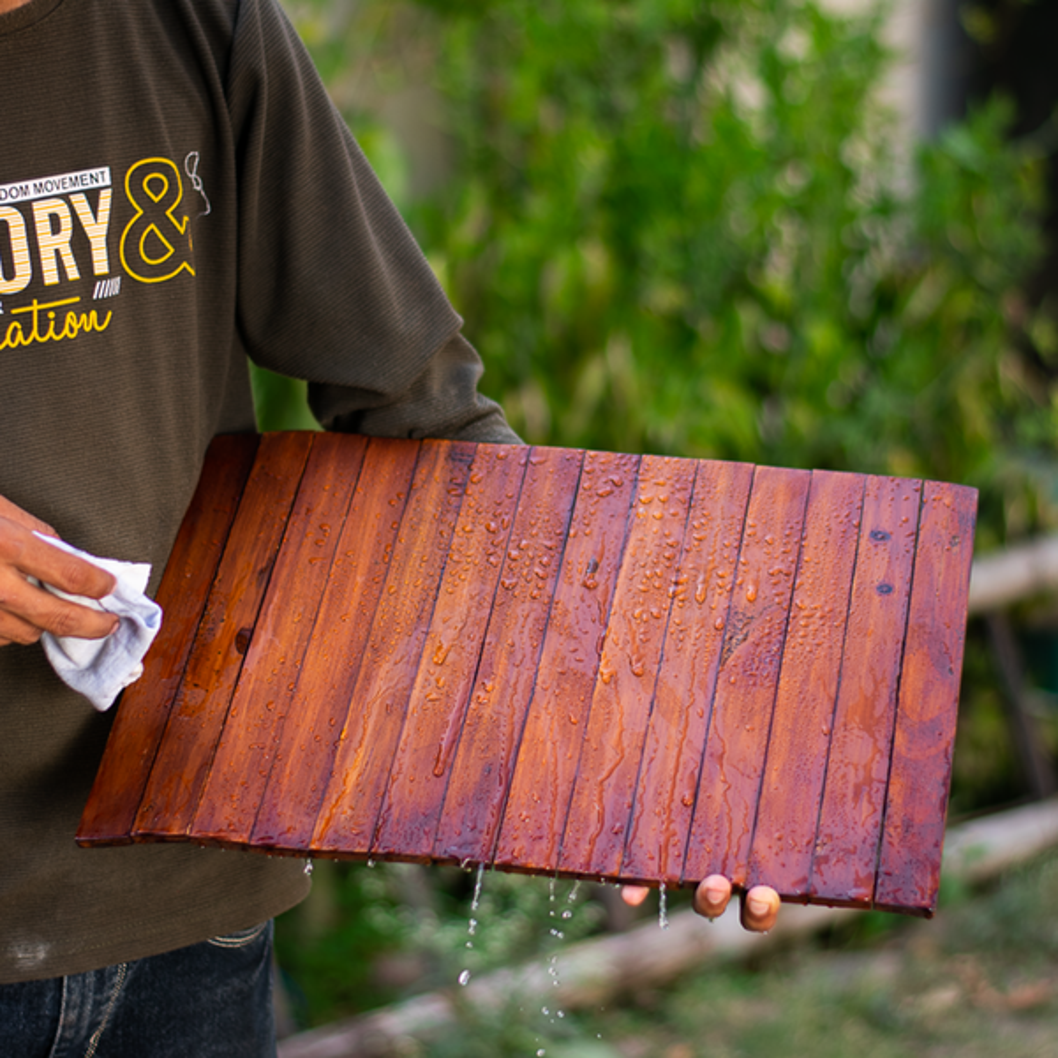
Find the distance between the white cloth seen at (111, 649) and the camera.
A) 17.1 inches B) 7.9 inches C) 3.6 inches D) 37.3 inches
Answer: D
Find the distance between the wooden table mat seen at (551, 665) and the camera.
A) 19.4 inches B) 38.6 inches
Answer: B
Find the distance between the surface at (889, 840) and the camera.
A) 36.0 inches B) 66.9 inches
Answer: A
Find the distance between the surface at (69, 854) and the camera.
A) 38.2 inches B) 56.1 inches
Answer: A
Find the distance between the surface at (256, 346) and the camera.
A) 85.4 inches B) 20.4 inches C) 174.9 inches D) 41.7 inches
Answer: D
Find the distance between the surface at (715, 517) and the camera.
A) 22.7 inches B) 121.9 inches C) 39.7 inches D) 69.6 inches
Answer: C
